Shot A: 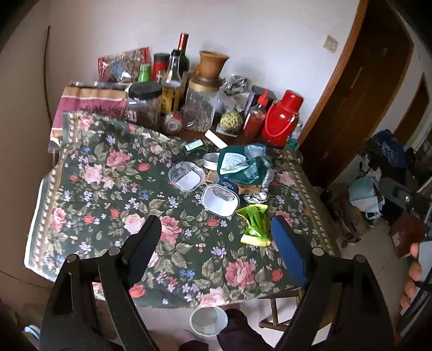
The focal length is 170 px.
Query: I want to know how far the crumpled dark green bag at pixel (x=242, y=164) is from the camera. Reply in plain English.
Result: In camera coordinates, the crumpled dark green bag at pixel (x=242, y=164) has a depth of 337 mm.
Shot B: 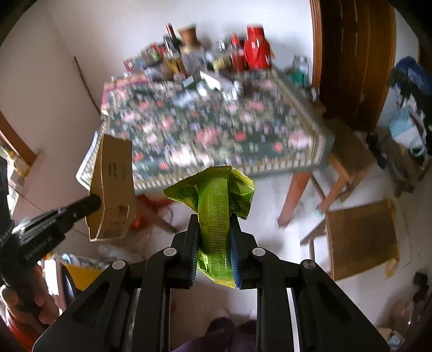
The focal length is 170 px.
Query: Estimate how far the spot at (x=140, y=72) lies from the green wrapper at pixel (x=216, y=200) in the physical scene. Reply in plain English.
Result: The distance separating the green wrapper at pixel (x=216, y=200) and the spot at (x=140, y=72) is roughly 830 mm.
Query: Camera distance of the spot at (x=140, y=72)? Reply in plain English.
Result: The image puts the spot at (x=140, y=72) at a depth of 638 mm.
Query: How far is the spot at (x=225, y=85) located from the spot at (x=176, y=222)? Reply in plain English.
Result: The spot at (x=225, y=85) and the spot at (x=176, y=222) sit about 872 mm from each other.
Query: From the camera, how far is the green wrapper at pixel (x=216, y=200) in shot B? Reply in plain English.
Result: The z-distance from the camera to the green wrapper at pixel (x=216, y=200) in shot B is 110 mm.
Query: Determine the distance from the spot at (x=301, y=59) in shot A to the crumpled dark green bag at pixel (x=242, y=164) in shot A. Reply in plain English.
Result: From the spot at (x=301, y=59) in shot A to the crumpled dark green bag at pixel (x=242, y=164) in shot A it is 688 mm.
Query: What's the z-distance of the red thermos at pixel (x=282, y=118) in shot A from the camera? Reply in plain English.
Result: The depth of the red thermos at pixel (x=282, y=118) in shot A is 460 mm.
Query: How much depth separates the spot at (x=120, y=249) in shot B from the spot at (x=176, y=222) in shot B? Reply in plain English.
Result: The spot at (x=176, y=222) in shot B sits deeper in the scene than the spot at (x=120, y=249) in shot B, by 272 mm.
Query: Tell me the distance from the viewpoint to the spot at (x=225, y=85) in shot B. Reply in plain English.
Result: The z-distance from the camera to the spot at (x=225, y=85) in shot B is 466 mm.
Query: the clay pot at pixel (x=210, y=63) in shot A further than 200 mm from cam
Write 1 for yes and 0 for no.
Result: 1
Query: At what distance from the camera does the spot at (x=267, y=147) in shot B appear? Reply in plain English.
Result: The camera is separated from the spot at (x=267, y=147) in shot B by 319 mm.
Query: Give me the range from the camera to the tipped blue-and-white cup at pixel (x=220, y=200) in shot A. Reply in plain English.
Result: The tipped blue-and-white cup at pixel (x=220, y=200) in shot A appears at a camera distance of 321 mm.
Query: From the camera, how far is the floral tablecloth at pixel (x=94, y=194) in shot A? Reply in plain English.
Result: The estimated depth of the floral tablecloth at pixel (x=94, y=194) in shot A from the camera is 286 mm.
